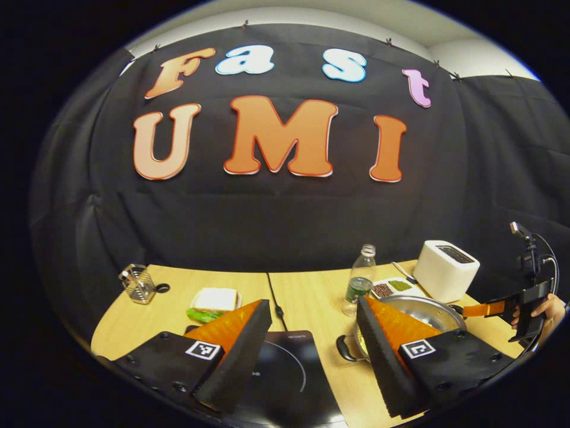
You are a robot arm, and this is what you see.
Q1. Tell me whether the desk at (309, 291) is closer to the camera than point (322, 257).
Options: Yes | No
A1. Yes

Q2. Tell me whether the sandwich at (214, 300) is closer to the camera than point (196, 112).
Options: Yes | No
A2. Yes

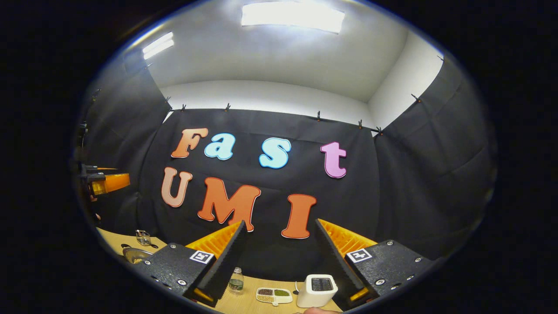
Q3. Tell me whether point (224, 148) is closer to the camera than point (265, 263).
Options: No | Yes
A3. No

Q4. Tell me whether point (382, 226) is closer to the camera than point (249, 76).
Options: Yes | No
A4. Yes

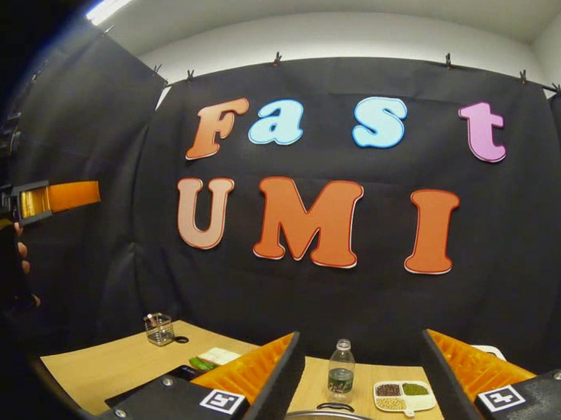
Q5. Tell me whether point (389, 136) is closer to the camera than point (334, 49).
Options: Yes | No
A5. Yes

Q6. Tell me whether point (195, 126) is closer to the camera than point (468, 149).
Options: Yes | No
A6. No

